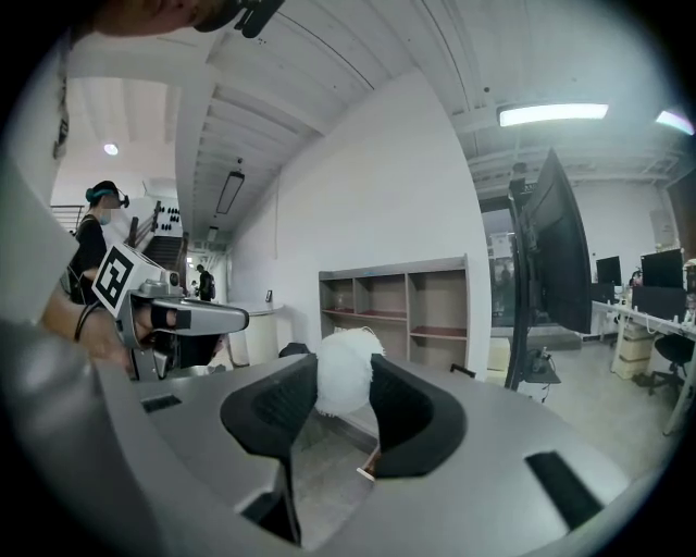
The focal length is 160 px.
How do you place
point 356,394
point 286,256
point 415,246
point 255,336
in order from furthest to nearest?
point 286,256
point 255,336
point 415,246
point 356,394

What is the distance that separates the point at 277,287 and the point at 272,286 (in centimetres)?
16.6

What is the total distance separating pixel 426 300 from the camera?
2.554 ft

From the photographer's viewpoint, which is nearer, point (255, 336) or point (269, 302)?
point (255, 336)

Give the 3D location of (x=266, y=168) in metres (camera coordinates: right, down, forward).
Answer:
(-1.189, -1.532, 1.953)

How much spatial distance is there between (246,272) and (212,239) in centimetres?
190.6

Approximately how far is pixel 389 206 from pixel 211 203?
3457mm

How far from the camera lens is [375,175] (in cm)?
96.9

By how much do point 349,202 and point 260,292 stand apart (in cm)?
191.7

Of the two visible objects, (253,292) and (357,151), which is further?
(253,292)

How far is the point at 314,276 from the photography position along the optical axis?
1.373 metres

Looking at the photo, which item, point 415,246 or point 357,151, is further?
point 357,151

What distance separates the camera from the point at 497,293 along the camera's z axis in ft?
8.205

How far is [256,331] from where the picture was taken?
1.251 m

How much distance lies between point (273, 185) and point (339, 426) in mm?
2827

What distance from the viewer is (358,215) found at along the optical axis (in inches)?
41.99

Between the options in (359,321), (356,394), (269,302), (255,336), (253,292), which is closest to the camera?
(356,394)

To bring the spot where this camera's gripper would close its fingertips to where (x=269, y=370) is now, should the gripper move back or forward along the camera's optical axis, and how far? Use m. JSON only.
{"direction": "back", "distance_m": 0.034}

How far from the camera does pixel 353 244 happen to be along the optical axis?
108.9 cm

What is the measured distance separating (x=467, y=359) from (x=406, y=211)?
77.3 cm

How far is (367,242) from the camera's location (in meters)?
1.020

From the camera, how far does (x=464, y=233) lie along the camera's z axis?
656mm

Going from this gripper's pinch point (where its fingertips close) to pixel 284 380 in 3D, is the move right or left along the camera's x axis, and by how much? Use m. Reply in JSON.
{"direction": "left", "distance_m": 0.025}

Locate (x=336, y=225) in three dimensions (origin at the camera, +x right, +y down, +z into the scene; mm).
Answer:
(-103, -373, 1203)

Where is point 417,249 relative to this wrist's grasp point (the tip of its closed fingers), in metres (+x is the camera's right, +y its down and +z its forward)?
(0.353, -0.186, 0.705)

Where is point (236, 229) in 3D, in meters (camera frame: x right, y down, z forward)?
(-2.923, -1.191, 3.650)

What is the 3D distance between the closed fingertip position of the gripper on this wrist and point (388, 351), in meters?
0.934
